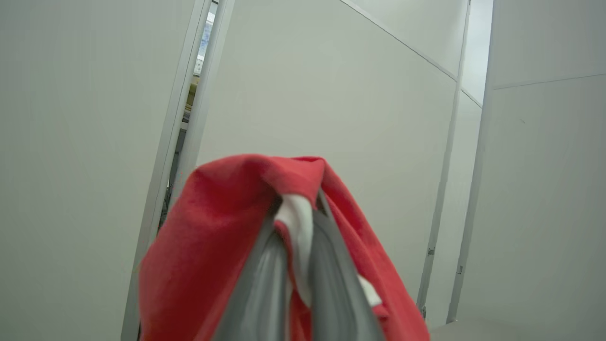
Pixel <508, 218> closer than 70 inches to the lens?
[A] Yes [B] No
A
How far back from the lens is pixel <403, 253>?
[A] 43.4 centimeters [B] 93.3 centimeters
B
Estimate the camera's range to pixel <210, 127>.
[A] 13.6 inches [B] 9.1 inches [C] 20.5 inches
C
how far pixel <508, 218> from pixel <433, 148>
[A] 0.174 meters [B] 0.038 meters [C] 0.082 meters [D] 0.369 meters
D
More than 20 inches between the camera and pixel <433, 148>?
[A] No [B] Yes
B
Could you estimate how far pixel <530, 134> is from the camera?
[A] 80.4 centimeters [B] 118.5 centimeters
A
